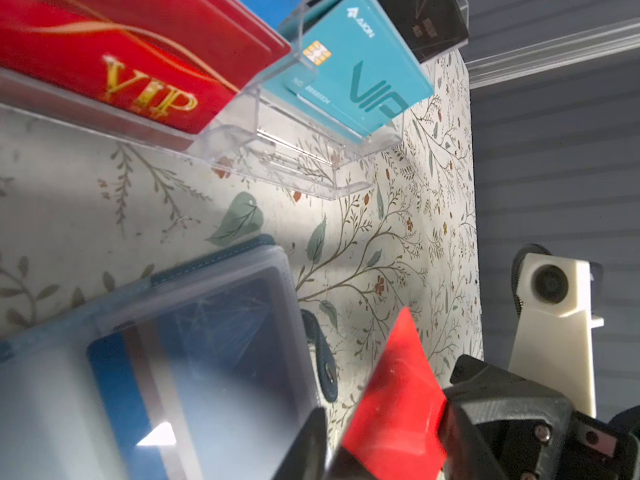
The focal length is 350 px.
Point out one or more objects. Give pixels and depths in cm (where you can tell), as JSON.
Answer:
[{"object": "card holder", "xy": [211, 266]}, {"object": "red card", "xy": [394, 411]}, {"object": "blue card", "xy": [131, 401], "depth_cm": 11.8}]

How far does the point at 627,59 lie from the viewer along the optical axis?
20.93 inches

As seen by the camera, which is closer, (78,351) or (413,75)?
(78,351)

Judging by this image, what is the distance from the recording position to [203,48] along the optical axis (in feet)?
0.383

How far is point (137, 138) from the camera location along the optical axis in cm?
14.0

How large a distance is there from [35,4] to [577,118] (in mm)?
752

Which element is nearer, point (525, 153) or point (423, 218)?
point (423, 218)

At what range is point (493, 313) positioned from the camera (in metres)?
0.649

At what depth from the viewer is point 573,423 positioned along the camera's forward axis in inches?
6.44

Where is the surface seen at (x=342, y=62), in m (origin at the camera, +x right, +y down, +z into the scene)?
(0.011, -0.075, 0.156)

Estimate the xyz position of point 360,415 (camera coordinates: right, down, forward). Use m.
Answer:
(0.013, 0.047, 0.102)

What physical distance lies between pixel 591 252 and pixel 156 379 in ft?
2.270

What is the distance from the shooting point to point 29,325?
11.6 cm

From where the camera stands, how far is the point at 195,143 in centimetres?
14.6

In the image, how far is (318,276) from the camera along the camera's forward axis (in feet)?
0.736

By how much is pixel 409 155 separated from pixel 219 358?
0.974ft

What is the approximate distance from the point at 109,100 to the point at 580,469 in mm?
247

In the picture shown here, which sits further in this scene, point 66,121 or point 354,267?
point 354,267
